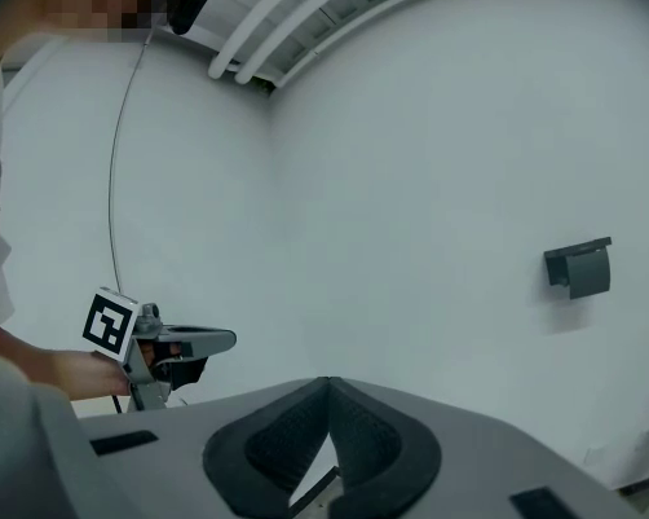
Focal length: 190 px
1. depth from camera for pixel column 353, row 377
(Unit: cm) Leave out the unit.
79.5
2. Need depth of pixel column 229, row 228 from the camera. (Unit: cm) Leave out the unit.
87.8
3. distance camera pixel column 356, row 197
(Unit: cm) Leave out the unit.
82.6
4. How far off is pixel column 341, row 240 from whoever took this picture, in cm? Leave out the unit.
86.7
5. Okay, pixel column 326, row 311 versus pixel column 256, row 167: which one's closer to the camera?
pixel column 326, row 311
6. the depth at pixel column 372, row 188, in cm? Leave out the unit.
77.7
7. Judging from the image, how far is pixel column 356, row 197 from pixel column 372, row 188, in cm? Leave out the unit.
8.3
